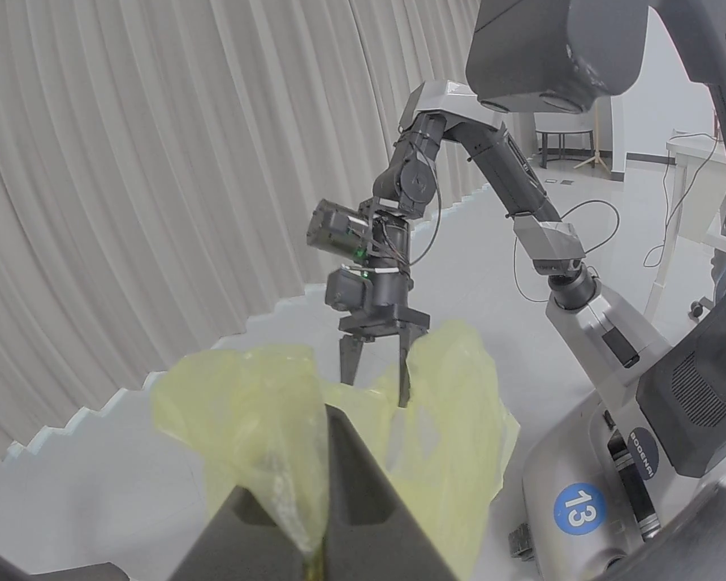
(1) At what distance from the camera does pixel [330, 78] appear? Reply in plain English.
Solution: The camera is separated from pixel [330, 78] by 1.28 metres.
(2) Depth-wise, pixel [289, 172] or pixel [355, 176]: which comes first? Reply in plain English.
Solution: Of pixel [289, 172] and pixel [355, 176], the camera is closer to pixel [289, 172].
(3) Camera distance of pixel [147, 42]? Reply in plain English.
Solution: Pixel [147, 42] appears at a camera distance of 0.69 metres.
